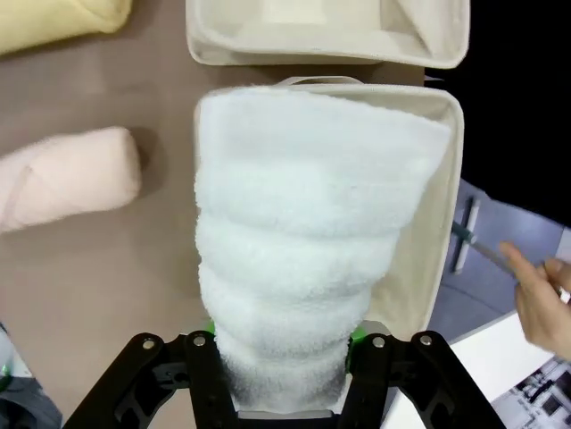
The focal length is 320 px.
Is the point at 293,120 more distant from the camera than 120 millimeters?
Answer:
No
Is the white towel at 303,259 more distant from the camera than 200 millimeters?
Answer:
No
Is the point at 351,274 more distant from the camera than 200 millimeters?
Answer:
No
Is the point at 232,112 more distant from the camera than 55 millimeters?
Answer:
Yes
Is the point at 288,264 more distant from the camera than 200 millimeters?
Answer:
No
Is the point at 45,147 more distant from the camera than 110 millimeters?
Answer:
Yes
